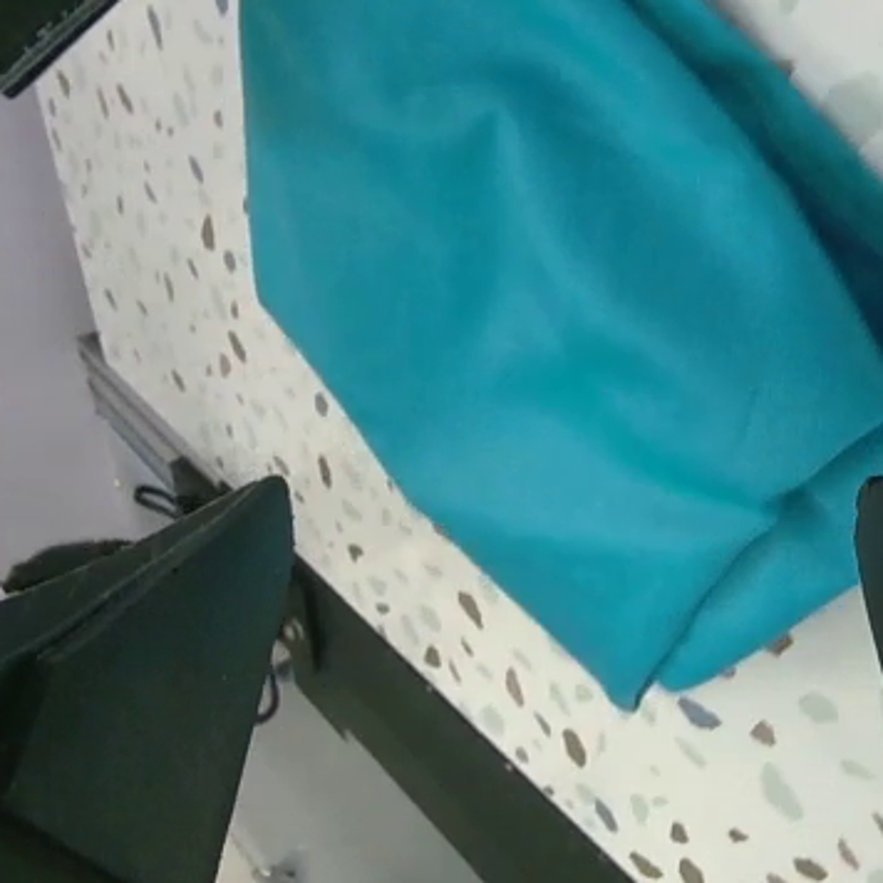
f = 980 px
1. pointing line of jaws within 30 mm of the teal cloth seen at (613, 303)
(A) No
(B) Yes
A
2. if the hand moves 190 mm straight ahead, does it still fall short of the teal cloth seen at (613, 303)
(A) No
(B) Yes
A
